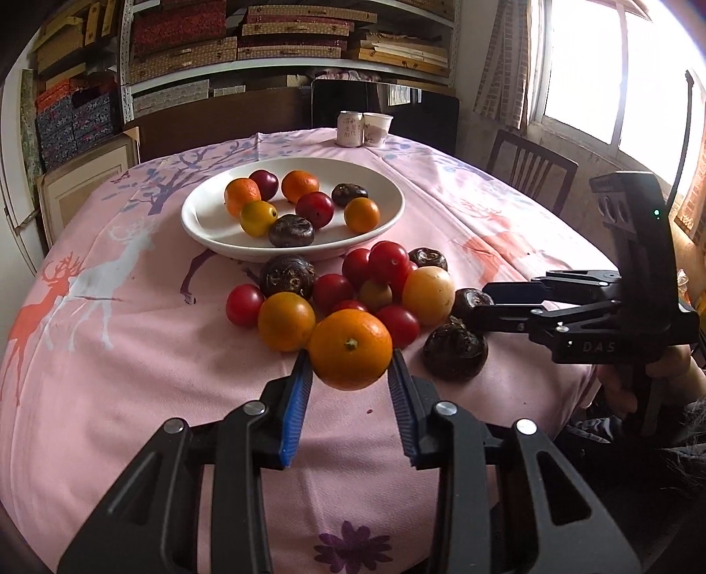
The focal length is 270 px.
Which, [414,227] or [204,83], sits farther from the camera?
[204,83]

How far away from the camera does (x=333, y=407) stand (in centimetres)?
14.3

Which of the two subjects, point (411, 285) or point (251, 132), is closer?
point (411, 285)

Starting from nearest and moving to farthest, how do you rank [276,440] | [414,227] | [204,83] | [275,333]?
[276,440] < [275,333] < [414,227] < [204,83]

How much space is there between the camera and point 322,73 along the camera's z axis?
1122 millimetres

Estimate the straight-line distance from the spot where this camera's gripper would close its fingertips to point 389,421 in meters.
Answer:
0.043

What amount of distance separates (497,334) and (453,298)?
51mm

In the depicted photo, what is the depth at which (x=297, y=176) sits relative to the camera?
0.298m

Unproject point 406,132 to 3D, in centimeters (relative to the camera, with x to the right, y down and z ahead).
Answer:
(32.8, -91.3, 135.9)

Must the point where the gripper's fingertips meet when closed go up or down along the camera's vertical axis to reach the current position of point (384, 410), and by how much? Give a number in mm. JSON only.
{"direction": "down", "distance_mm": 32}

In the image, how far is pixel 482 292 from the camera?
20.1 centimetres

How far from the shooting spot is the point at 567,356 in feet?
0.344

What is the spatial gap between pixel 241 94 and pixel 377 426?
140.0 cm

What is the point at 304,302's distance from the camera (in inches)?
6.65

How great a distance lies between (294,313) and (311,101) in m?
1.295

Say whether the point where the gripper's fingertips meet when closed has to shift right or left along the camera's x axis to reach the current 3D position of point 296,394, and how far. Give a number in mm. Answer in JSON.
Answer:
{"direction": "left", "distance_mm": 18}

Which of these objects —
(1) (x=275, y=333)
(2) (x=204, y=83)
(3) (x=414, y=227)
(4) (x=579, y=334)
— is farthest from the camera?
(2) (x=204, y=83)

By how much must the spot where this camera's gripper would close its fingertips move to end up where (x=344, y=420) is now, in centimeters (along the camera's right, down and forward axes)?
(-0.2, 3.6, 0.5)

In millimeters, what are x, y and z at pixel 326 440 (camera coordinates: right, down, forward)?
(-12, 77, 125)

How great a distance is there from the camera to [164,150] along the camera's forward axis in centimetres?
92.9

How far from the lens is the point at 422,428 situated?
0.070 metres

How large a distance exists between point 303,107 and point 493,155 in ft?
3.017

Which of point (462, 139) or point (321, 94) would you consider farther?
point (462, 139)

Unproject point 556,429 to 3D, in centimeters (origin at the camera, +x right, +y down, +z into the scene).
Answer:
(13.3, 8.9, 11.9)

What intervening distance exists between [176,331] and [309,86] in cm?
141.3

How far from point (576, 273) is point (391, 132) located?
144.7cm

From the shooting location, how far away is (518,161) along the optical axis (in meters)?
0.809
